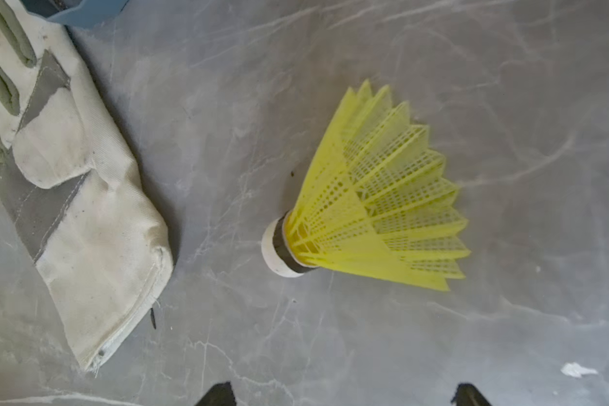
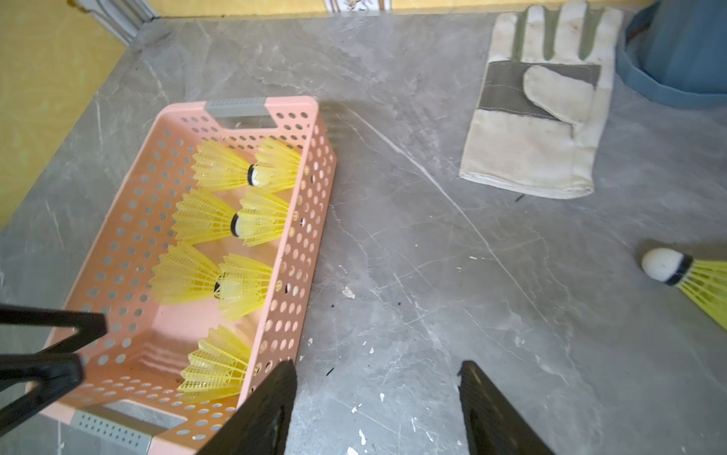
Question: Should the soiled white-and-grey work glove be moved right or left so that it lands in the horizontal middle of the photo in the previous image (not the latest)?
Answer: right

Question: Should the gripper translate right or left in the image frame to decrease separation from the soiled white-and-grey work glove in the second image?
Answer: right

